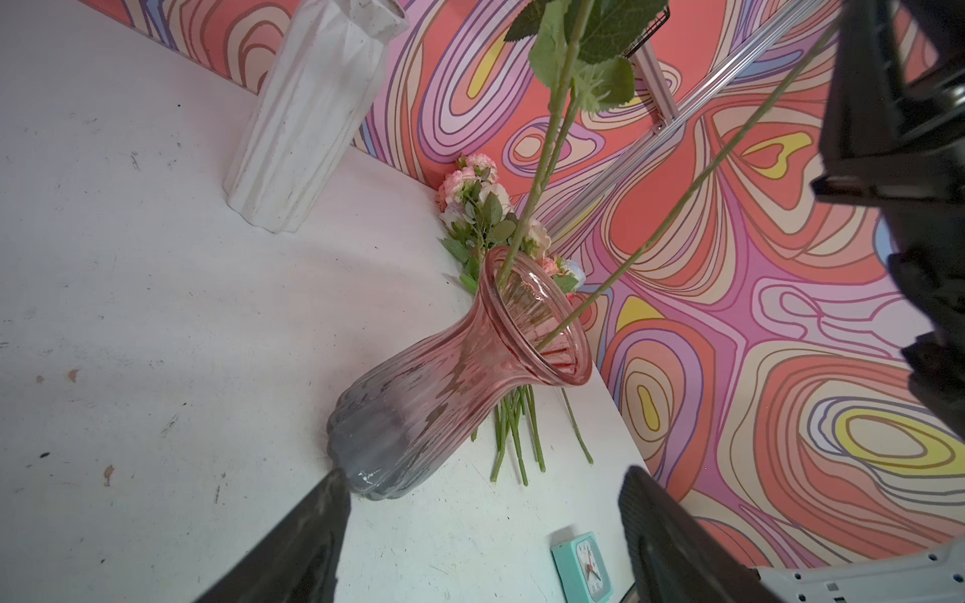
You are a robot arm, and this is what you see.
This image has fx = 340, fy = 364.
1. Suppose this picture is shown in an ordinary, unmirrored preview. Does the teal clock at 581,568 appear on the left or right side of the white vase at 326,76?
right
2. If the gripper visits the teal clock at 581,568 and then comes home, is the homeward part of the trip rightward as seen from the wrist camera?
no
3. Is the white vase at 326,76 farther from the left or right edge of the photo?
right
